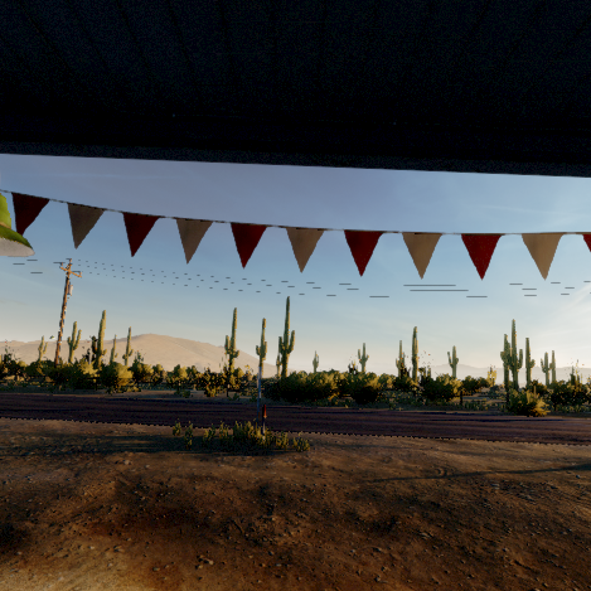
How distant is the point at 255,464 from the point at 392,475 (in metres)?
2.58

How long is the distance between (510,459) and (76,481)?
8.85 m

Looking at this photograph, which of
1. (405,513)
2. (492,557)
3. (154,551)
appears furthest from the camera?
(405,513)

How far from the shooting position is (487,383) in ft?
207

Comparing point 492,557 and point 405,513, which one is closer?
point 492,557

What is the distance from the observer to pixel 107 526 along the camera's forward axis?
14.8ft

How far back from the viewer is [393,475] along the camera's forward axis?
7.29 meters

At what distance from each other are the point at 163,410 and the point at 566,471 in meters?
12.5

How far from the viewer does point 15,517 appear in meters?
4.63

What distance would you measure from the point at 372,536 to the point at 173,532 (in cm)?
237

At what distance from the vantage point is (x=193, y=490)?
231 inches

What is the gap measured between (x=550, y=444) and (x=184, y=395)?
16980 mm

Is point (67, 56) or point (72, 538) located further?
point (72, 538)

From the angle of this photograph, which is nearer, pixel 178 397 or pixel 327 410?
pixel 327 410

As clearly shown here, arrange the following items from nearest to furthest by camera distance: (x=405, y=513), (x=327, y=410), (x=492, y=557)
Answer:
(x=492, y=557) → (x=405, y=513) → (x=327, y=410)

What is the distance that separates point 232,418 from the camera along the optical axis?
43.1 ft

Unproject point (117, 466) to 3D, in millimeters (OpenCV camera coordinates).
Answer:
(-3150, 3051, 6884)

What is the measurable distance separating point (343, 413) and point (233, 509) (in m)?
12.0

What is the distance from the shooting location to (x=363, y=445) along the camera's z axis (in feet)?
32.0

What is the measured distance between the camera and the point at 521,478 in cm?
754

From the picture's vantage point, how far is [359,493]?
6.21 meters

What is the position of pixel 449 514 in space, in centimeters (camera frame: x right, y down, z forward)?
(212, 306, 554)

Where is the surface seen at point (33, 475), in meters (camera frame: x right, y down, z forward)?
(-4.20, 2.90, 6.18)
